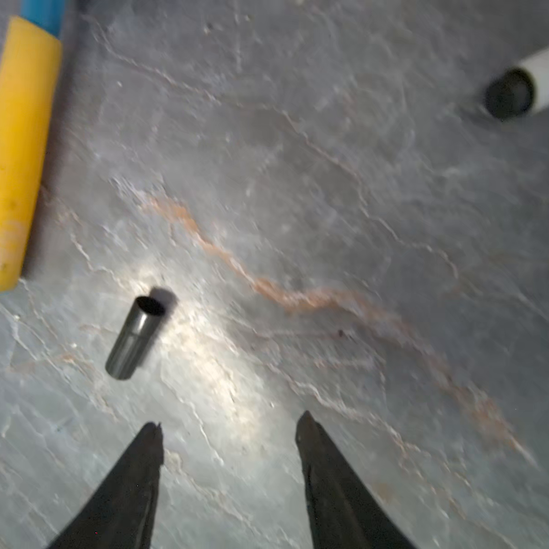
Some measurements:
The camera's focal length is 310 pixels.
If the end effector should aim straight at the black cap at 510,90, what in-plane move is needed? (Unit: cm) Digits only. Use signs: + is right and down.
Answer:
(8.5, -9.0)
What distance separates the black cap at 510,90 from the camera? (Unit: cm) Digits only.
Answer:
9.1
